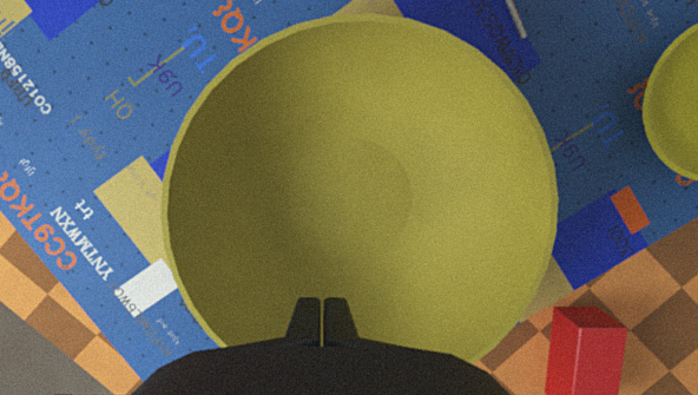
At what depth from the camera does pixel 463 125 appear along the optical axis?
242 millimetres

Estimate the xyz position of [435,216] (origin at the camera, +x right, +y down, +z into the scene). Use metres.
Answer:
(0.050, 0.011, 0.269)

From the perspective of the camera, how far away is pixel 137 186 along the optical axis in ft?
0.86

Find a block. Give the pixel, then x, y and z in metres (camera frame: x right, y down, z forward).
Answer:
(585,356), at (0.134, 0.091, 0.265)

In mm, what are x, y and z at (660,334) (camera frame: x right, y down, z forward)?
(197, 87, 299)

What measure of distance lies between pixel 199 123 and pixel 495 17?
17.4 centimetres

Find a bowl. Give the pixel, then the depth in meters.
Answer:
(361, 189), 0.266 meters

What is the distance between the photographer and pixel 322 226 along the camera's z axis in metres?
0.27

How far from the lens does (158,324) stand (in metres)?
0.28

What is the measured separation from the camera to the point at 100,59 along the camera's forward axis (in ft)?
0.81

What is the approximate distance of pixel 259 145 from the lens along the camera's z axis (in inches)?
9.78

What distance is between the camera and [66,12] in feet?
0.80

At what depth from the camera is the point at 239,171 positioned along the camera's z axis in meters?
0.25
